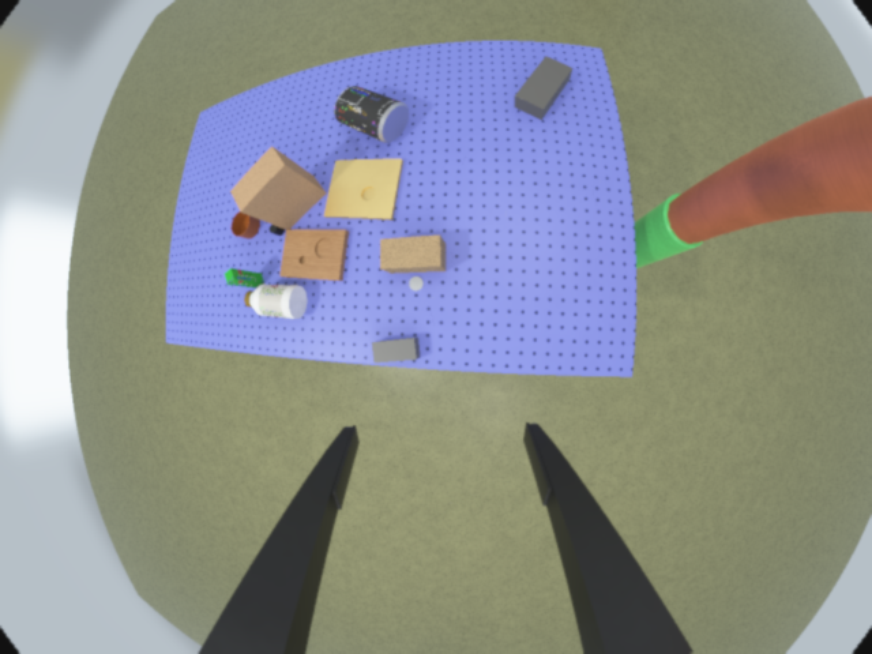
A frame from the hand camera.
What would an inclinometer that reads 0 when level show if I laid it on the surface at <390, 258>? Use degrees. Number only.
0

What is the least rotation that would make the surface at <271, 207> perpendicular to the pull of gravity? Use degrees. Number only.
90

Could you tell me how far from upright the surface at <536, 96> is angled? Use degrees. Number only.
89

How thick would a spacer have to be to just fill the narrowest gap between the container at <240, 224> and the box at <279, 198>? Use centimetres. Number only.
4

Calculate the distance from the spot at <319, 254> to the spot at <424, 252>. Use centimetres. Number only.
19

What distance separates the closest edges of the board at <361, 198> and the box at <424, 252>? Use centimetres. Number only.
4

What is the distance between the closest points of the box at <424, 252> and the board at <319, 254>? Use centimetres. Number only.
8

